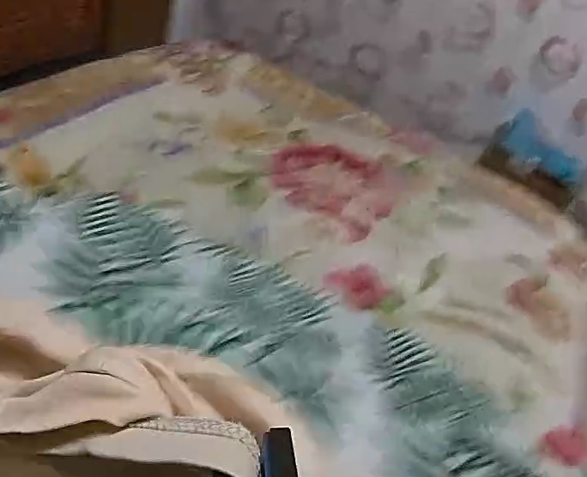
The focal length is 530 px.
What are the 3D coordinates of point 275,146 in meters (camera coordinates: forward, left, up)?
(0.997, 0.033, 0.172)

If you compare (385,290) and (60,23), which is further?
(60,23)

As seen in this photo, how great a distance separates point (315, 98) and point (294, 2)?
80.0cm

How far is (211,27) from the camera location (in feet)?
6.66

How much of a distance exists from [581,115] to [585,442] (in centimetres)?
122.9

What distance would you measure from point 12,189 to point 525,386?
25.34 inches

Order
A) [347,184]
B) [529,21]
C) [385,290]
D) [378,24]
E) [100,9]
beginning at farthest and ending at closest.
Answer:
[378,24] > [529,21] > [100,9] > [347,184] > [385,290]

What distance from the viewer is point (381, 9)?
169.8 centimetres

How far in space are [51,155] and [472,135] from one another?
1378mm

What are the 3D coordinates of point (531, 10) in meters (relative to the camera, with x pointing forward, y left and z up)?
(1.467, -0.742, 0.729)

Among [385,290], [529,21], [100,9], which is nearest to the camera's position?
[385,290]

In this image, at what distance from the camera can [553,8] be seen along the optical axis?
4.690 feet

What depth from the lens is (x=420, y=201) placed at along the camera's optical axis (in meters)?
0.98

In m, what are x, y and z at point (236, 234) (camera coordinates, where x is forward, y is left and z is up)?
(0.749, 0.079, 0.006)

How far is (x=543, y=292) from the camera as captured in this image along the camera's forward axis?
858 millimetres

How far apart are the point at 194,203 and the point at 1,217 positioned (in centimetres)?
50.3

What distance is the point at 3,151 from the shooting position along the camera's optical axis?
0.70 m

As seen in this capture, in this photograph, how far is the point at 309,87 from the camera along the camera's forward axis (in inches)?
49.59

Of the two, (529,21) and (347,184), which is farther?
(529,21)

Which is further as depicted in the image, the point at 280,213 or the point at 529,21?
the point at 529,21

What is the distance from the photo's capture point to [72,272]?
26.2cm

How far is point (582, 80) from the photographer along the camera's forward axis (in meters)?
1.47

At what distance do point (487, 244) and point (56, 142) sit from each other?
740 mm
